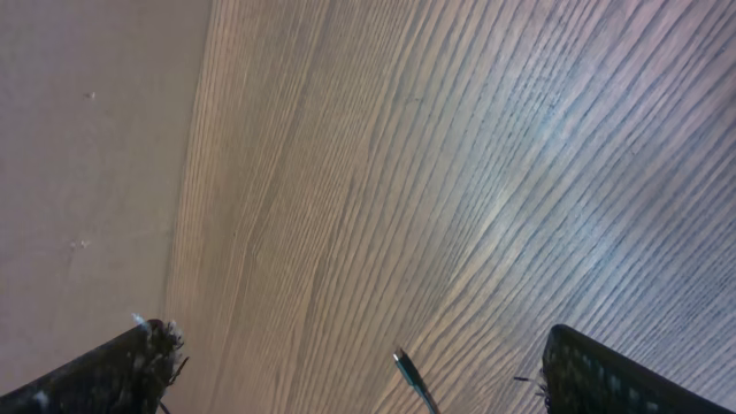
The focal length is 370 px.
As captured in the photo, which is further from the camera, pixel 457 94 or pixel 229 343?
pixel 229 343

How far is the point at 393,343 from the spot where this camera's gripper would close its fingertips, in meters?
0.263

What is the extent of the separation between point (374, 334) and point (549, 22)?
284mm

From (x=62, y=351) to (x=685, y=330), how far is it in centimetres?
69.1

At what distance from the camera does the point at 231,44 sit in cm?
40.7

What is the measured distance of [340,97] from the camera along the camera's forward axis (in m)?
0.332

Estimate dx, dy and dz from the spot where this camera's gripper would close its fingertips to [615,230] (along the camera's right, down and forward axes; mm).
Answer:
(154, -19, 132)

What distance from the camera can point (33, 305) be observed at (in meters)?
0.451

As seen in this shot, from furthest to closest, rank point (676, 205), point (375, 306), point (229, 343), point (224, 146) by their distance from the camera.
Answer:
point (229, 343), point (224, 146), point (375, 306), point (676, 205)

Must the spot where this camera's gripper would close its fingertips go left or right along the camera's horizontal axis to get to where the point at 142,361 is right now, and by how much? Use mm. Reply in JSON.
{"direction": "left", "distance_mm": 46}

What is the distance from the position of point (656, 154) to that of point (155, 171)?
0.511 metres

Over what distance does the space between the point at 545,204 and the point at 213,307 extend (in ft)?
1.454

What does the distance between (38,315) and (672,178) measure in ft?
2.143

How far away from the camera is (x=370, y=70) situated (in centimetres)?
31.0

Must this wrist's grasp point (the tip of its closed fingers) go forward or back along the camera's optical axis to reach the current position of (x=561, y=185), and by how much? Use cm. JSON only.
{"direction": "forward", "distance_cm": 14.5}

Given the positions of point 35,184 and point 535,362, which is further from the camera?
point 35,184

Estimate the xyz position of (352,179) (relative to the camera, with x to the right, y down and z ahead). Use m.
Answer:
(-0.011, -0.023, 0.339)

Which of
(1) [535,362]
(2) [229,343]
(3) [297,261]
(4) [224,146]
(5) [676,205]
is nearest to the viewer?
(5) [676,205]

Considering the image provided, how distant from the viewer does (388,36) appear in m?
0.296

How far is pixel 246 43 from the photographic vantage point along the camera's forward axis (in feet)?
1.286

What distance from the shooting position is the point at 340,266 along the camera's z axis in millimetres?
362

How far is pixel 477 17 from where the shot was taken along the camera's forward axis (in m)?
0.254

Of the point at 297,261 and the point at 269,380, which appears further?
the point at 269,380

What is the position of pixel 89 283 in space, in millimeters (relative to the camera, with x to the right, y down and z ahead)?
(-367, 104, 492)

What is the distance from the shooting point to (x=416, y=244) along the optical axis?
0.309m

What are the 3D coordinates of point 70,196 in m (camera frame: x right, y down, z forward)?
(-0.331, -0.011, 0.417)

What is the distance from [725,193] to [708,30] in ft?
0.279
